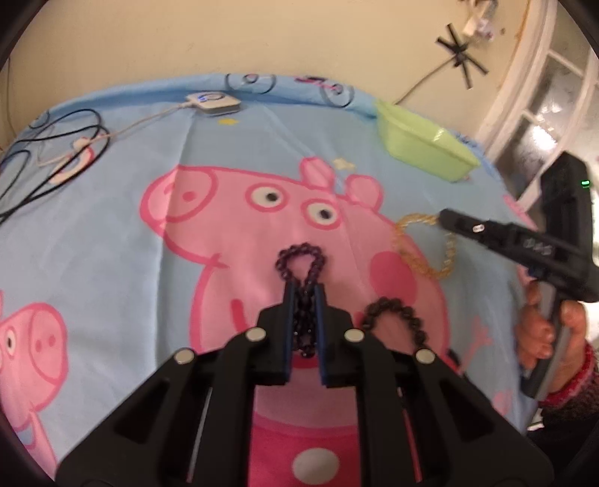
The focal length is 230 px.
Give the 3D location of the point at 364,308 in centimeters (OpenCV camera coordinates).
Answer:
(3.9, 4.4, 13.6)

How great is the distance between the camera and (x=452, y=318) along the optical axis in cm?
14.4

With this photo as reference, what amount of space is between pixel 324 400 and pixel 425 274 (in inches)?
4.93

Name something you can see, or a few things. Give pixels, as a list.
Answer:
- purple bracelet (301, 262)

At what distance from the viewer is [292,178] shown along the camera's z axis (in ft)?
0.673

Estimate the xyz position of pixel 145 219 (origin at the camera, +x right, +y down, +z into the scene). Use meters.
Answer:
(-0.112, -0.014, 0.138)

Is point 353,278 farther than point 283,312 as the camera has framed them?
Yes

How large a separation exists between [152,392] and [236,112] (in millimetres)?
331

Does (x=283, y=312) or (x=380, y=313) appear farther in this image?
(x=380, y=313)

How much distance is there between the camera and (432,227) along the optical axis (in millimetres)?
211

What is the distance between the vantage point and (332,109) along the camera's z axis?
36.5 centimetres

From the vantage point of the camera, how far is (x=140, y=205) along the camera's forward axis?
0.144 meters

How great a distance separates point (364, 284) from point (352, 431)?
94 mm

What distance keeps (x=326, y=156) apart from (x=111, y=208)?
8.61 inches

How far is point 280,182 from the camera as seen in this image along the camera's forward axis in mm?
196

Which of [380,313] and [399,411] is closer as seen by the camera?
[399,411]

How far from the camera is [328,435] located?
3.30 inches

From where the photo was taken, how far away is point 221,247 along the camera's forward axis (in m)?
0.141
